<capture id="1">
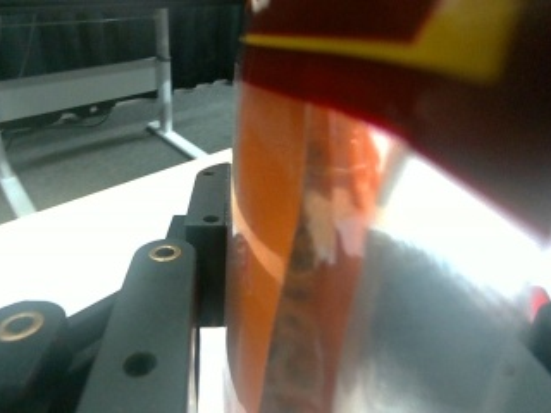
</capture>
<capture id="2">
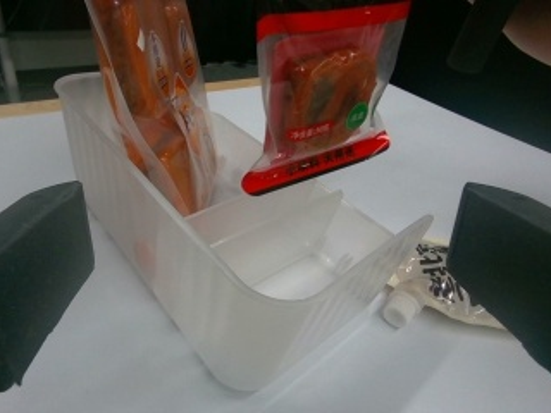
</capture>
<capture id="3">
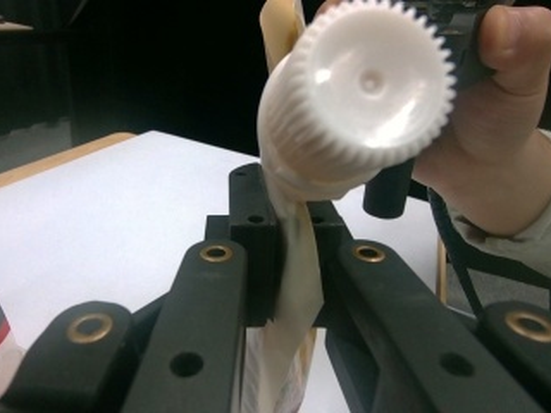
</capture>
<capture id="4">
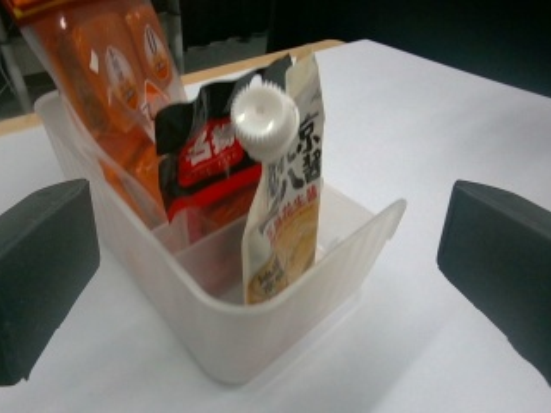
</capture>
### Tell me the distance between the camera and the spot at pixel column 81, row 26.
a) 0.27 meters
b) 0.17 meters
b

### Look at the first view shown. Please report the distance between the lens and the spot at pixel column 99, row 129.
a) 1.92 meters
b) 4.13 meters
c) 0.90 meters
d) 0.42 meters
a

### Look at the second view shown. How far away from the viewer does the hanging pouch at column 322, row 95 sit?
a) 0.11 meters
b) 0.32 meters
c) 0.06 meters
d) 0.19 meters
d

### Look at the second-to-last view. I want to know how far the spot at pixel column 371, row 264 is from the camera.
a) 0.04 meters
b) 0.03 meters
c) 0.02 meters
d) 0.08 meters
d

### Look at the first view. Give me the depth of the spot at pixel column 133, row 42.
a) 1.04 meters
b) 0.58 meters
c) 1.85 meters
c

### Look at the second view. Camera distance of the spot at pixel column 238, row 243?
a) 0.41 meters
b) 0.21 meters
b

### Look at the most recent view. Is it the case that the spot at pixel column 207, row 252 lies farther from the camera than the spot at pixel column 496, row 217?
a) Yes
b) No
a

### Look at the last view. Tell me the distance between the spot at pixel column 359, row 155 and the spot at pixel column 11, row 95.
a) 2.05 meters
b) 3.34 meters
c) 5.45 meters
a

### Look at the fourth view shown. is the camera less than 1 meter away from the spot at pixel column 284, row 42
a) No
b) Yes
a

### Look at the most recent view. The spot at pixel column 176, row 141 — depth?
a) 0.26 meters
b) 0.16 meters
b

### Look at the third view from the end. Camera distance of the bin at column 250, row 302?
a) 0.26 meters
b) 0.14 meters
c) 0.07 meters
b

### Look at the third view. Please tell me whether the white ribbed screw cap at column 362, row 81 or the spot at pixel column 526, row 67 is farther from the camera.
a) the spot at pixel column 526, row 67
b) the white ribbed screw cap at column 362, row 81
a

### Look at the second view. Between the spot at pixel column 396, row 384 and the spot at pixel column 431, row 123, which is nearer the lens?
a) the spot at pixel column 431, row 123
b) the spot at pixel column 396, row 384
b

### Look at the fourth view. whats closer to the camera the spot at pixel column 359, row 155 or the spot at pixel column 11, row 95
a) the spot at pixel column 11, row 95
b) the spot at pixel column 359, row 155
b

